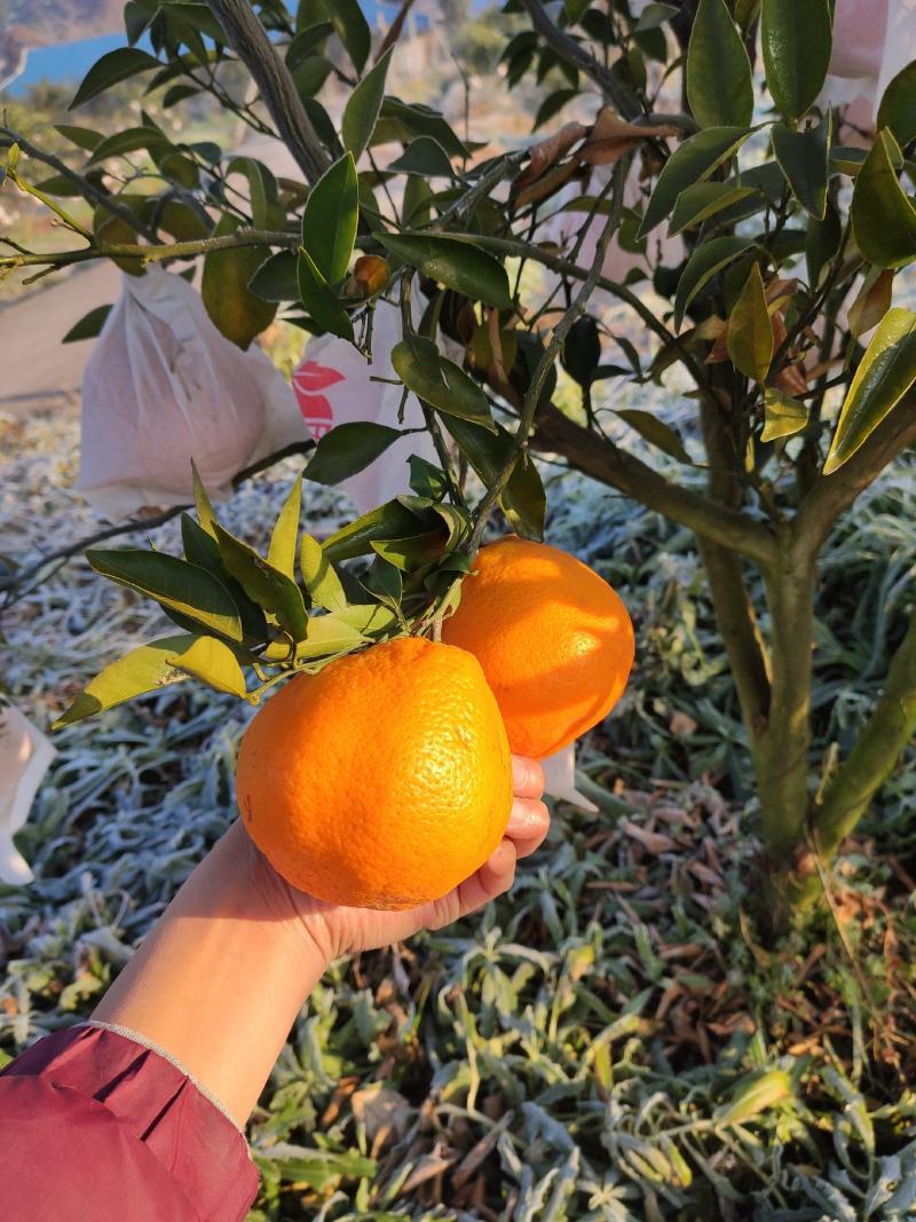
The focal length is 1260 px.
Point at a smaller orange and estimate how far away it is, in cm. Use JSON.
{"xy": [543, 641], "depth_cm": 48.1}
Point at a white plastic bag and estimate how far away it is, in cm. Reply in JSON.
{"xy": [174, 401], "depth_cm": 81.3}
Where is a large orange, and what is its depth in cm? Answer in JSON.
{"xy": [378, 777], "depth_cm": 42.6}
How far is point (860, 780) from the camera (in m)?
0.80
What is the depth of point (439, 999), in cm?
93.1
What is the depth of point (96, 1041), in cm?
57.5
